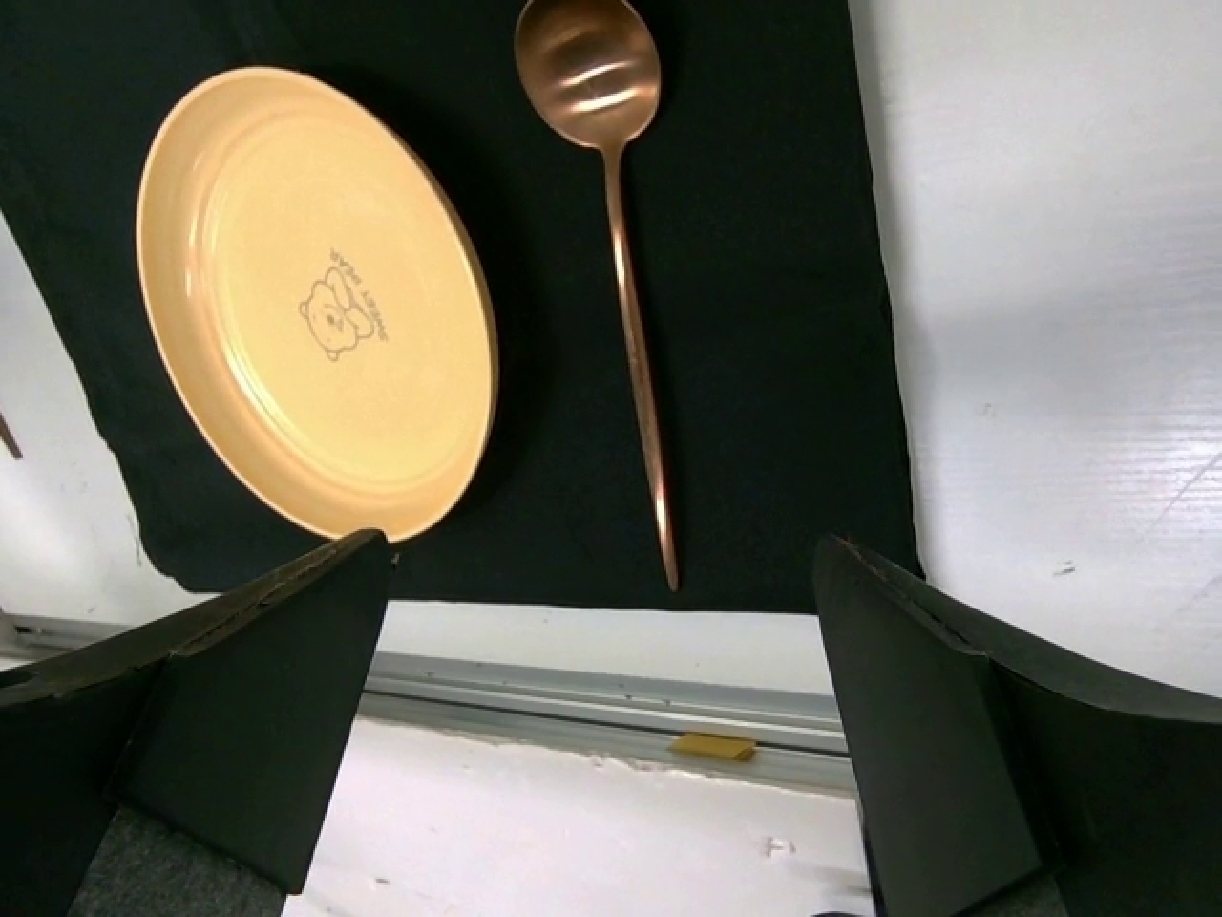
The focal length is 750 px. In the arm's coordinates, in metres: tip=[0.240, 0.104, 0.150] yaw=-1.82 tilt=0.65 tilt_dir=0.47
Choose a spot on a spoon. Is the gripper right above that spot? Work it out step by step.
Spoon: at (587, 56)
Going straight down, the gripper lands at: (786, 376)
Gap right in the picture ~ -0.067 m
Gap up in the picture ~ 0.100 m
Picture right, in the arm's axes = (cos(yaw), sin(yaw)) = (cos(-1.82), sin(-1.82)) = (-0.247, -0.969)
Picture up, in the arm's axes = (-sin(yaw), cos(yaw)) = (0.969, -0.247)
Move = gap right * picture right + gap up * picture up = -0.067 * (-0.247, -0.969) + 0.100 * (0.969, -0.247) = (0.113, 0.040) m
New position = tip + move = (0.240, 0.104) + (0.113, 0.040) = (0.353, 0.144) m
Distance to move = sqrt(0.113**2 + 0.040**2) = 0.120 m
Lined up (within 0.02 m)? 0.120 >= 0.02, so no
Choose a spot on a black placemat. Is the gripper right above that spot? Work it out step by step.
Black placemat: at (760, 277)
Going straight down, the gripper lands at: (786, 376)
Gap right in the picture ~ -0.011 m
Gap up in the picture ~ 0.032 m
Picture right, in the arm's axes = (cos(yaw), sin(yaw)) = (cos(-1.82), sin(-1.82)) = (-0.247, -0.969)
Picture up, in the arm's axes = (-sin(yaw), cos(yaw)) = (0.969, -0.247)
Move = gap right * picture right + gap up * picture up = -0.011 * (-0.247, -0.969) + 0.032 * (0.969, -0.247) = (0.034, 0.003) m
New position = tip + move = (0.240, 0.104) + (0.034, 0.003) = (0.274, 0.107) m
Distance to move = sqrt(0.034**2 + 0.003**2) = 0.034 m
Lined up (within 0.02 m)? 0.034 >= 0.02, so no
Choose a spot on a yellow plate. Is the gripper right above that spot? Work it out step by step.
Yellow plate: at (319, 314)
Going straight down, the gripper lands at: (786, 376)
Gap right in the picture ~ -0.212 m
Gap up in the picture ~ 0.004 m
Picture right, in the arm's axes = (cos(yaw), sin(yaw)) = (cos(-1.82), sin(-1.82)) = (-0.247, -0.969)
Picture up, in the arm's axes = (-sin(yaw), cos(yaw)) = (0.969, -0.247)
Move = gap right * picture right + gap up * picture up = -0.212 * (-0.247, -0.969) + 0.004 * (0.969, -0.247) = (0.056, 0.204) m
New position = tip + move = (0.240, 0.104) + (0.056, 0.204) = (0.296, 0.308) m
Distance to move = sqrt(0.056**2 + 0.204**2) = 0.212 m
Lined up (within 0.02 m)? 0.212 >= 0.02, so no
